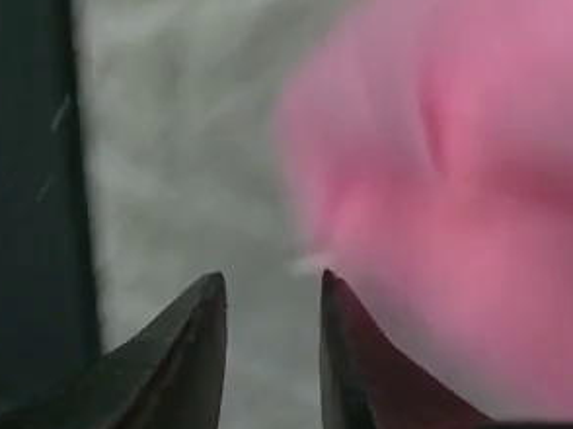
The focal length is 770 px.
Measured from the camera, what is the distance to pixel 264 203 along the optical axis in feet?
0.795

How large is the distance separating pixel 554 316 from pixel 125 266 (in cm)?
13.9

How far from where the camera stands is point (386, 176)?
0.231m

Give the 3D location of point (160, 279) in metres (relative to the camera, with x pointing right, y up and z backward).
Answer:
(-0.042, -0.022, -0.260)

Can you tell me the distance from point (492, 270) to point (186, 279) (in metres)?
0.100

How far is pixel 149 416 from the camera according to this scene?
0.273 feet

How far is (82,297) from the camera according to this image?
0.267 meters

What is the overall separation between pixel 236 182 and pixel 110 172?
42 mm

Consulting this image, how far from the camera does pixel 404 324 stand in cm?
24.8

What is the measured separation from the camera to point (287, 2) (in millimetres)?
218

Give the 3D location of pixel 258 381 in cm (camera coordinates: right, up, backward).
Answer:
(-1.0, -5.8, -26.8)

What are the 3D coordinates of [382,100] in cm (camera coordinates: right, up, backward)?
(2.8, 3.3, -22.2)

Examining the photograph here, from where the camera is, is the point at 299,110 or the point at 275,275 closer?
the point at 299,110

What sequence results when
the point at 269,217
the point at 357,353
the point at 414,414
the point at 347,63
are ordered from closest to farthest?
the point at 414,414 < the point at 357,353 < the point at 347,63 < the point at 269,217

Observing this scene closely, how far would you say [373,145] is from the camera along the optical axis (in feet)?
0.748

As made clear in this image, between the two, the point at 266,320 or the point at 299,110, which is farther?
the point at 266,320

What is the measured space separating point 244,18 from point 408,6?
0.047 metres

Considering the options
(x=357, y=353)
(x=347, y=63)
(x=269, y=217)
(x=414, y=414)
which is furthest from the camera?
(x=269, y=217)

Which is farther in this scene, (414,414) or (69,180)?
(69,180)

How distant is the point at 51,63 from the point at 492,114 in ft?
0.438

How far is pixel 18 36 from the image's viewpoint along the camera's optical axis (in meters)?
0.235

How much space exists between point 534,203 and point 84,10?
14.5 centimetres

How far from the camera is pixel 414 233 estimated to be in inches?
9.25
